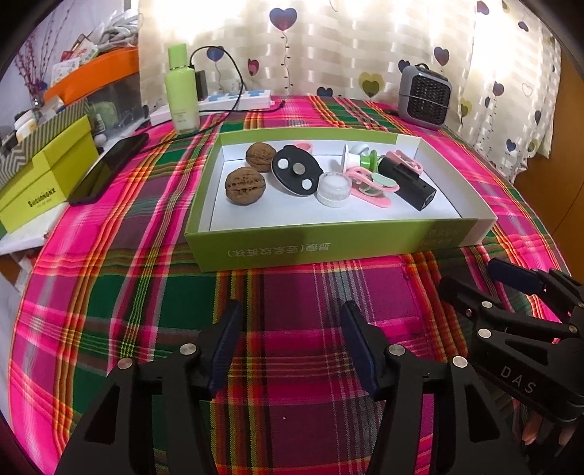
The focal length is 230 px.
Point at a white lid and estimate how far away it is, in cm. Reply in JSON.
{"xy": [333, 190], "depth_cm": 16.8}
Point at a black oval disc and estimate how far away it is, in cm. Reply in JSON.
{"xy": [295, 174], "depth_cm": 17.8}
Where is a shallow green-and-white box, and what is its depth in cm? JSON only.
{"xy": [328, 253], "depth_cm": 13.6}
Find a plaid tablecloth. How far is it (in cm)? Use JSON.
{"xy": [109, 277], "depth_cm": 13.2}
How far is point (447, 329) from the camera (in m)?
0.114
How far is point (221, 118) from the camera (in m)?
0.331
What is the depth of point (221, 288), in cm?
13.3
